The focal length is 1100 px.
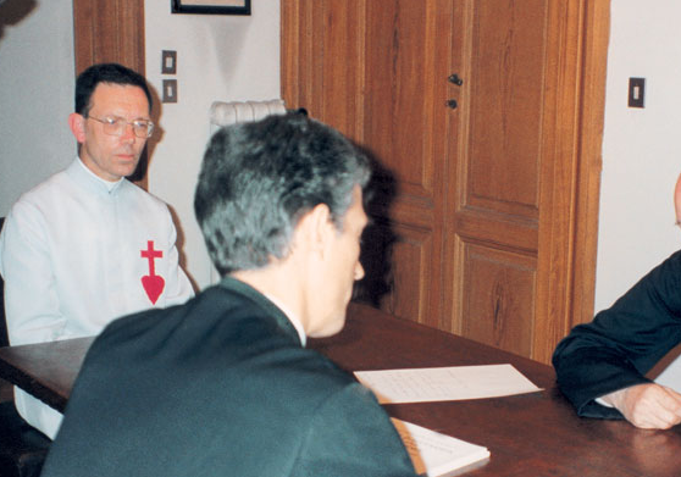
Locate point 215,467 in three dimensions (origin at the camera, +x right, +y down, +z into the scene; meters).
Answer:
(-0.12, 0.23, 1.08)

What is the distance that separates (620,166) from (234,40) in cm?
203

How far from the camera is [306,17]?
5.09 m

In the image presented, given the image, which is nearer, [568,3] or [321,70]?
[568,3]

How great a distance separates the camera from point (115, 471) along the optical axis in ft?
3.72

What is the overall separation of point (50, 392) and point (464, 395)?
2.59 ft

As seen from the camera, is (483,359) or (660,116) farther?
(660,116)

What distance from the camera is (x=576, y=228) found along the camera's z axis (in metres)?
3.93

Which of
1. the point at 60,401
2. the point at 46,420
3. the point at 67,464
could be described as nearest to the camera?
the point at 67,464

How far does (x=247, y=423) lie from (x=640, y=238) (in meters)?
2.86

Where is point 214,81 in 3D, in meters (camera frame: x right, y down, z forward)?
(-0.56, -0.70, 5.00)

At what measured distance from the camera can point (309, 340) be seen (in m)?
2.41

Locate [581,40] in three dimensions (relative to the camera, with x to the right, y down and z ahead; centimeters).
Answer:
(86, -70, 388)

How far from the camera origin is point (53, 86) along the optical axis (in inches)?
199

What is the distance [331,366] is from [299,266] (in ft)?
0.57

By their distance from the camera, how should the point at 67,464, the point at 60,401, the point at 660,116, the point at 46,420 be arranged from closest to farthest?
1. the point at 67,464
2. the point at 60,401
3. the point at 46,420
4. the point at 660,116

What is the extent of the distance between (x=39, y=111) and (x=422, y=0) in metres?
1.83

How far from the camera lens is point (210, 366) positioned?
115 cm

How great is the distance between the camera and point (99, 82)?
10.2ft

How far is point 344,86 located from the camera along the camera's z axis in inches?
199

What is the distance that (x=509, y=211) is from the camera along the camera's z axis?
14.0ft

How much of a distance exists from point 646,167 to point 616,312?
138 cm

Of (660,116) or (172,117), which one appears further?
(172,117)
